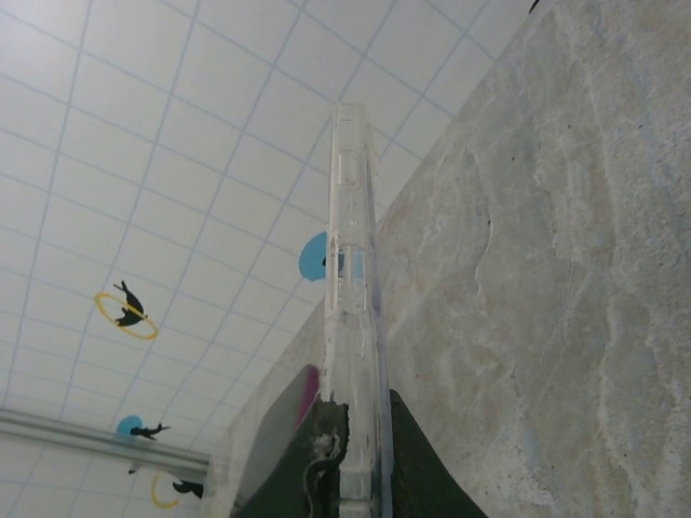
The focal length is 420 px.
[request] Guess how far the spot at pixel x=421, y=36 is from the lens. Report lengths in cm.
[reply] That's 43.3 cm.
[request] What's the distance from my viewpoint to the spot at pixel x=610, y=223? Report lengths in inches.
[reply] Close to 9.3 in.
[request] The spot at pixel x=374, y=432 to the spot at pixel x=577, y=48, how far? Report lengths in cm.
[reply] My estimate is 35.9 cm.
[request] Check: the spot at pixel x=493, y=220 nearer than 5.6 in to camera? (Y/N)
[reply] N
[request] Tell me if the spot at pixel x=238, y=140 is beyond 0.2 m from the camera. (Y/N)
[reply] Y
